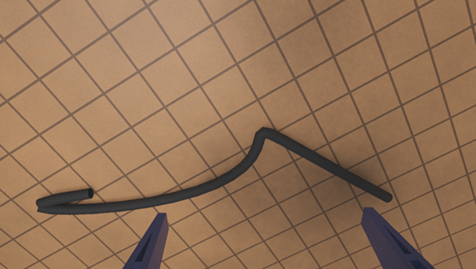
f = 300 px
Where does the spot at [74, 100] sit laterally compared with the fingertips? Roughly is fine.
Left by 8 centimetres.
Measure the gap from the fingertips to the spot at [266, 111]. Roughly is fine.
6 centimetres.
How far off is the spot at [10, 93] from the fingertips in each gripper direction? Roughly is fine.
Left by 11 centimetres, up by 3 centimetres, forward by 5 centimetres.
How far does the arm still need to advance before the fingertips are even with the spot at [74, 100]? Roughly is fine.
5 centimetres.
